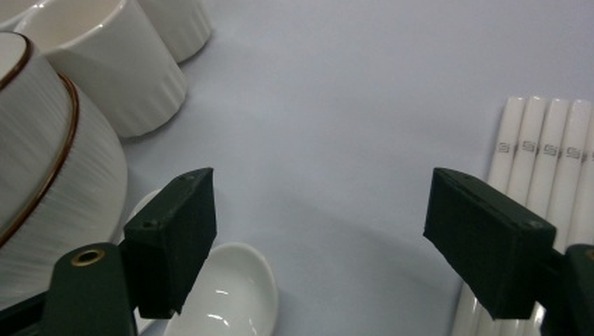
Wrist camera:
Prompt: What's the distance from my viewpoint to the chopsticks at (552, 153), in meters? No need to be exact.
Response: 0.13 m

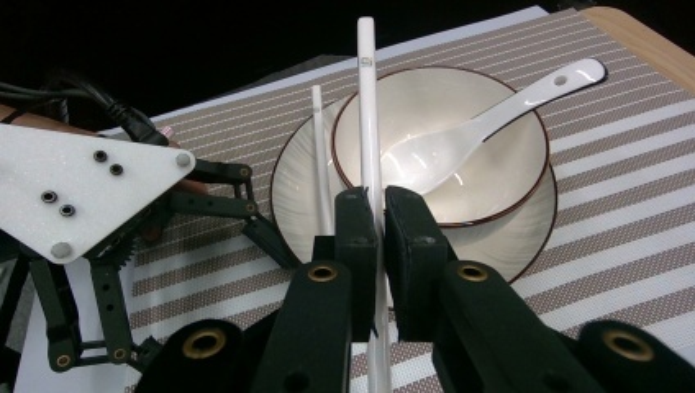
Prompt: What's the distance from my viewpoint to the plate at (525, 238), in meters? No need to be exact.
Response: 0.21 m

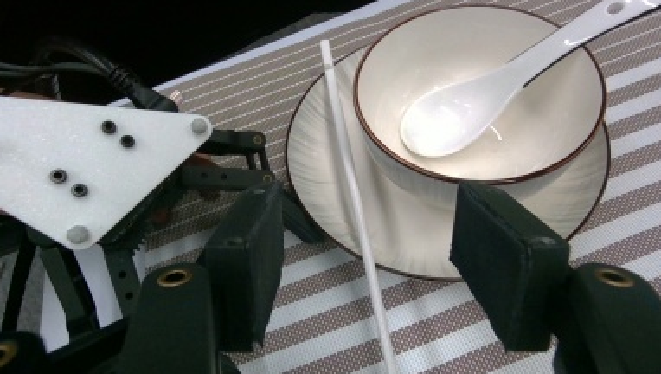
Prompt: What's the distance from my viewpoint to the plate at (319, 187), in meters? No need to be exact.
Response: 0.23 m

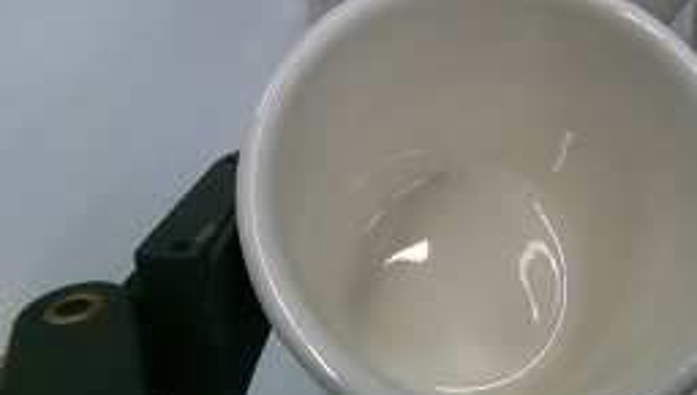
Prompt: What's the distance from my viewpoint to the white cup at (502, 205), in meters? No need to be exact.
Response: 0.11 m

